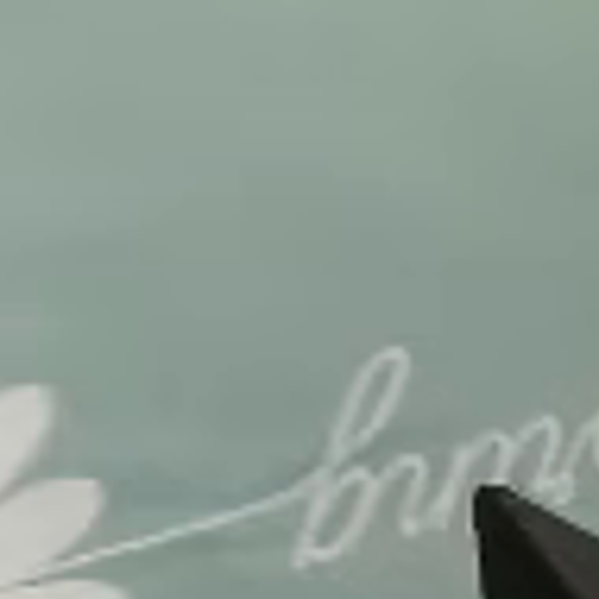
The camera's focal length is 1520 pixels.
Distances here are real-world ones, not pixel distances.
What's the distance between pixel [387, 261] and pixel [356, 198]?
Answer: 0.5 inches
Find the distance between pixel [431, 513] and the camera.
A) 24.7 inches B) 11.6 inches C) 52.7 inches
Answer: B
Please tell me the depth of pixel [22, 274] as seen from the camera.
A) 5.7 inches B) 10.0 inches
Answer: B
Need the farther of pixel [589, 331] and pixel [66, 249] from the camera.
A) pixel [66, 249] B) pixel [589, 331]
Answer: B
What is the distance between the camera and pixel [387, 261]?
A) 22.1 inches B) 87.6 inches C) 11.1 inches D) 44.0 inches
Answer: C
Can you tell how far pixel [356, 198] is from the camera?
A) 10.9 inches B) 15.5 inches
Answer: A
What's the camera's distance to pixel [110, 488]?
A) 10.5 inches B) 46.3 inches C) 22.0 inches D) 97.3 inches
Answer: A
